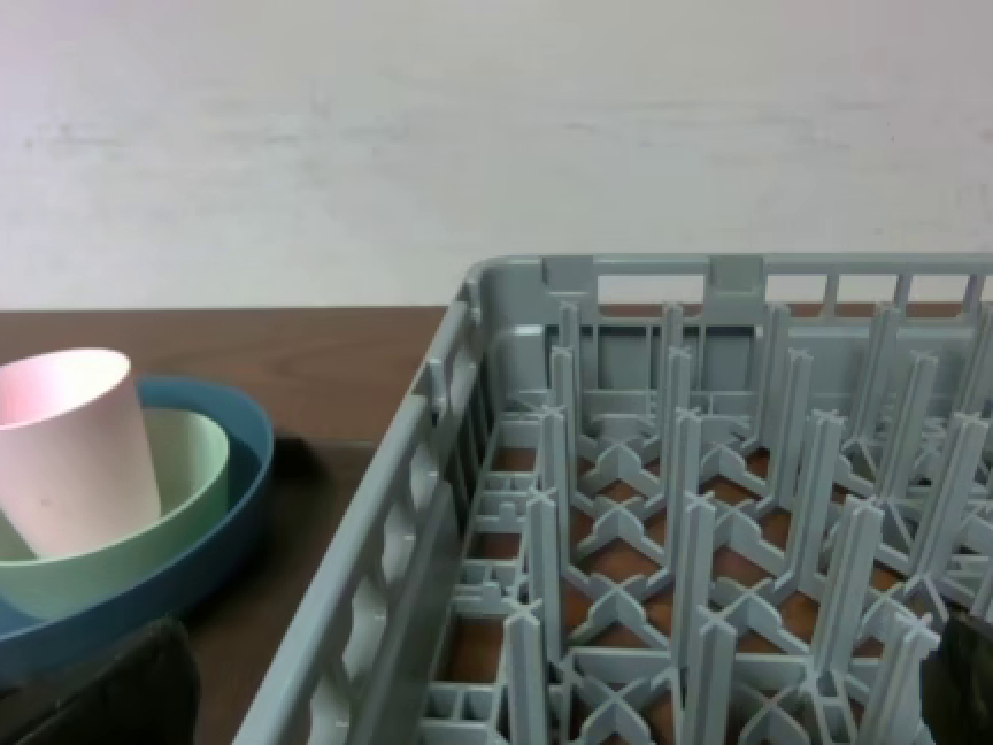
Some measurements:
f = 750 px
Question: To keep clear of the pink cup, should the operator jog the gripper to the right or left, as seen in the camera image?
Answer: Right.

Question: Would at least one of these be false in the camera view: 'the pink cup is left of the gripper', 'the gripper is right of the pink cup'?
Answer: No.

